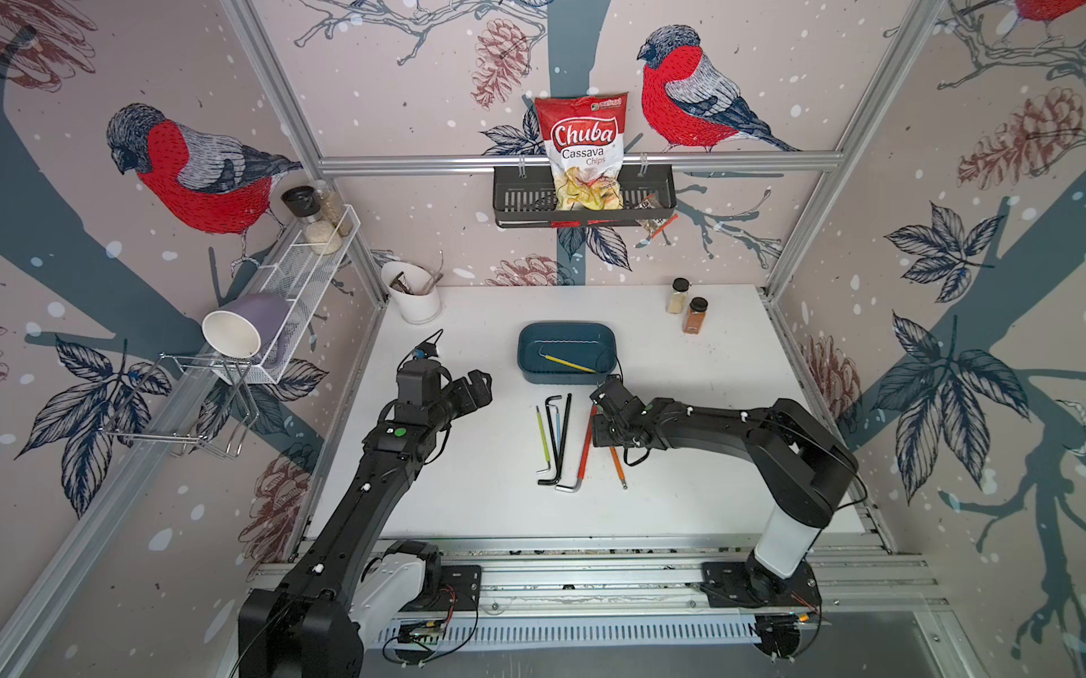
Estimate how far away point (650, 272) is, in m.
1.247
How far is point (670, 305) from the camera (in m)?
1.156
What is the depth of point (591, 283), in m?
1.269
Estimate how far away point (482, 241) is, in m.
1.153
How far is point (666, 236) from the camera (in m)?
1.167
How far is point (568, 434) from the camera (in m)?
0.948
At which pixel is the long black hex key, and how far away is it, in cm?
(569, 397), 100.2 cm
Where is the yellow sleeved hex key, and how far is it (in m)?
(539, 347), 1.092 m
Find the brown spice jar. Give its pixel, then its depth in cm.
(693, 324), 110.1 cm
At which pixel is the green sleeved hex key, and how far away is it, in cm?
(542, 434), 94.6 cm
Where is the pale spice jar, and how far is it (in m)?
(677, 304), 1.159 m
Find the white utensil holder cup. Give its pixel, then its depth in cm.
(418, 301), 112.2 cm
